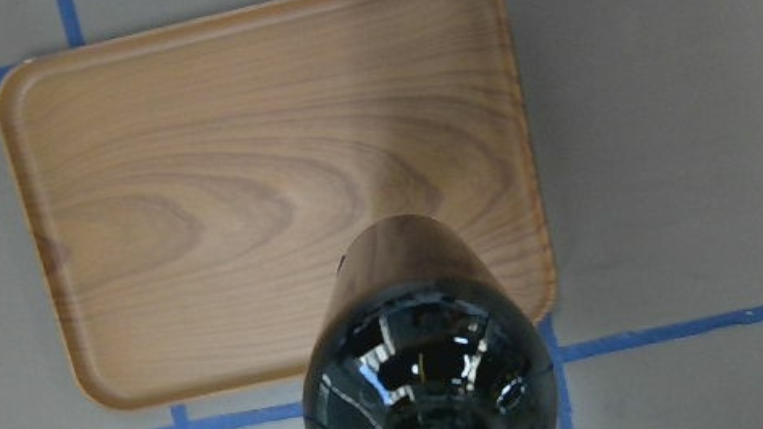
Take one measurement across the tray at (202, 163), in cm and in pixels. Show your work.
Actual size ≈ 30.9 cm
Opposite edges: (38, 245), (527, 131)
Apparent size = √((527 − 38)² + (245 − 131)²) = 502 px
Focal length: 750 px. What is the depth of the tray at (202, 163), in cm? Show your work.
Depth = focal length × actual size / apparent size = 750 × 30.9 / 502 = 46.2 cm
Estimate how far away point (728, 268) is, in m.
0.46
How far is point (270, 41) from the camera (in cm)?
44.2
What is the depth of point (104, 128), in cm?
45.4
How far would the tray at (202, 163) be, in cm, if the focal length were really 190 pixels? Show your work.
Depth = focal length × actual size / apparent size = 190 × 30.9 / 502 = 11.7 cm
